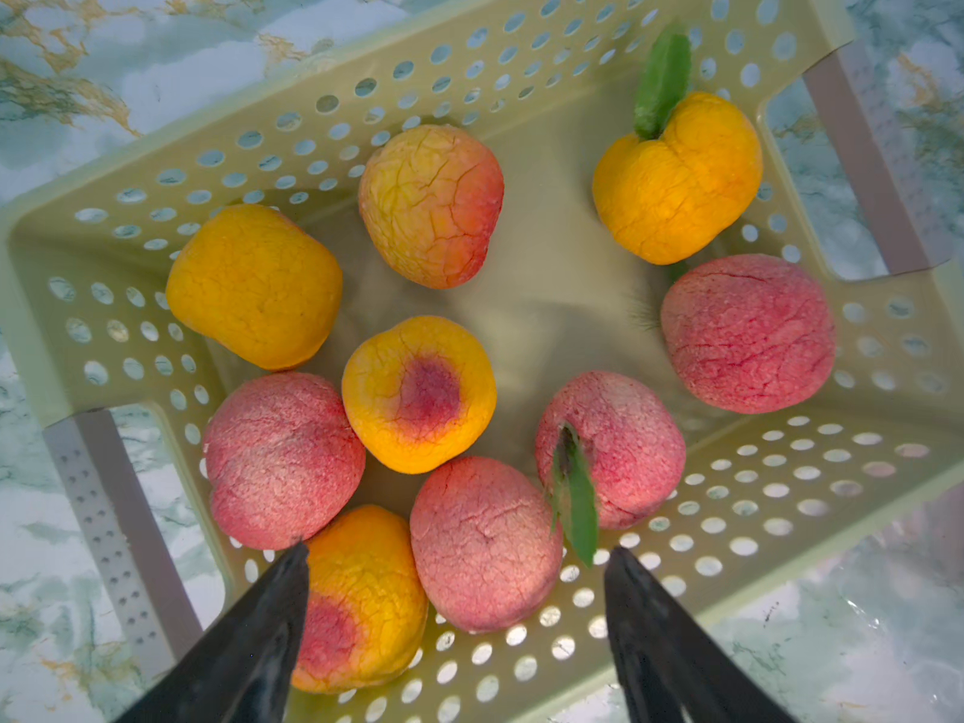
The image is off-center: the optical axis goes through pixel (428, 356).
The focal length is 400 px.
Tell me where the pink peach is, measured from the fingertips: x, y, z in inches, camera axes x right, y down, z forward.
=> (0.4, 1.5, 2.4)
